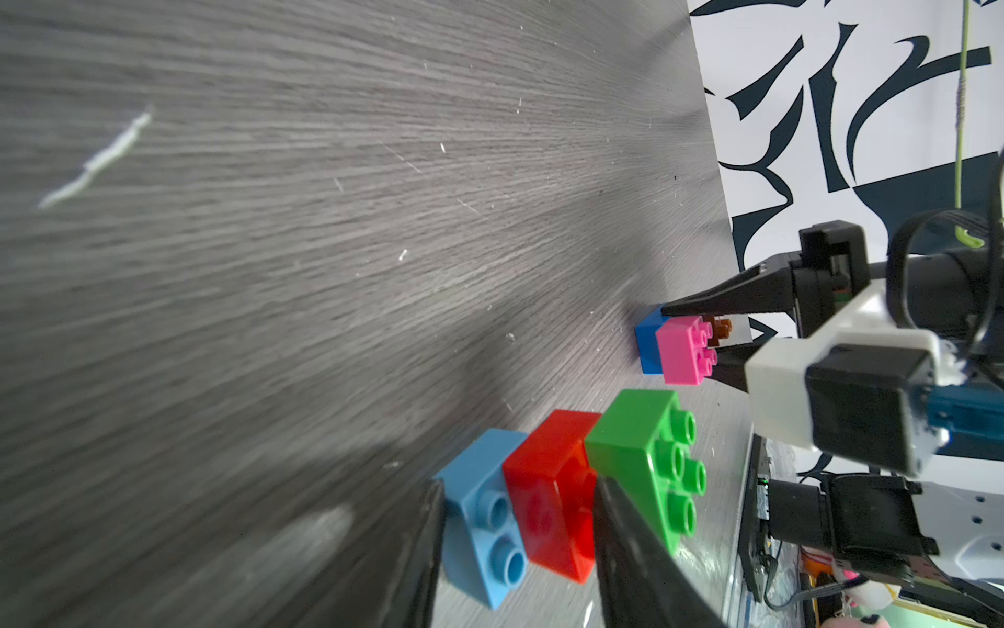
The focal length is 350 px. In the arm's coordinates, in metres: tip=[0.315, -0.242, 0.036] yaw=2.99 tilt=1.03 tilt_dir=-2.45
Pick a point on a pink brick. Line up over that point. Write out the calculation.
Pink brick: pixel (688, 360)
Spot straight below the gripper: (507, 503)
Gap right in the image ≈ 0.133 m
Gap up in the image ≈ 0.043 m
Image right, in the arm's axes = (cos(yaw), sin(yaw)) = (cos(2.99), sin(2.99)) = (-0.989, 0.151)
Image up, in the arm's axes = (-sin(yaw), cos(yaw)) = (-0.151, -0.989)
Move = gap right * image right + gap up * image up = 0.133 * (-0.989, 0.151) + 0.043 * (-0.151, -0.989) = (-0.138, -0.022) m
Goal = tip + move = (0.315, -0.242) + (-0.138, -0.022) = (0.177, -0.264) m
Distance to move = sqrt((-0.138)^2 + (-0.022)^2) = 0.140 m
Already lined up (within 0.02 m)? 0.140 >= 0.02, so no
